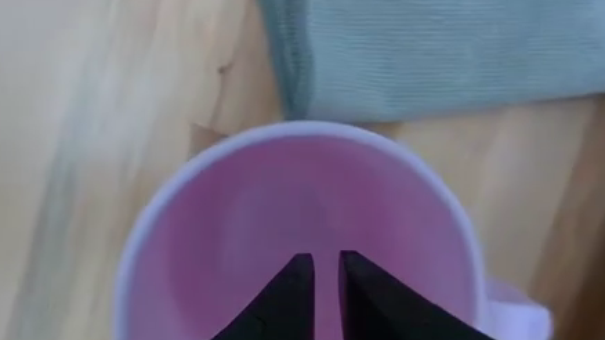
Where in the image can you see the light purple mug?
(252, 219)

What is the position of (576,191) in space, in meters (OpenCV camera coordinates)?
(0.130, 0.010, 0.218)

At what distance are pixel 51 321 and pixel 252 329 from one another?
149 millimetres

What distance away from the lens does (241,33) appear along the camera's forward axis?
184 millimetres

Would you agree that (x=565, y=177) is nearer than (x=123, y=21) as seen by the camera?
No

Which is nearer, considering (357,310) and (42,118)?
(357,310)

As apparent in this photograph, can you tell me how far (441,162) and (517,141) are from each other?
0.038m

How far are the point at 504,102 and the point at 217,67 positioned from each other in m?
0.122

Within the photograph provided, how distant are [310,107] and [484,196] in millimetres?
95

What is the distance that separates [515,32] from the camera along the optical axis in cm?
18.8

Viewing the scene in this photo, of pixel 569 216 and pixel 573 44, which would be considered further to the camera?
pixel 569 216

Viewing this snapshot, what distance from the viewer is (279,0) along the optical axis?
0.178 metres

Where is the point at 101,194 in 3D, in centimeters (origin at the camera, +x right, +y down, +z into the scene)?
(-8.1, 1.0, 17.6)

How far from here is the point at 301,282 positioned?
8.6 centimetres

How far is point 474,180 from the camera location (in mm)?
207

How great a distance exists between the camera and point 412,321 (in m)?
0.069

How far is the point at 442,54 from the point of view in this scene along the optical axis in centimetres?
18.5

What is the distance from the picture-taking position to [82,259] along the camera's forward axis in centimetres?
17.5
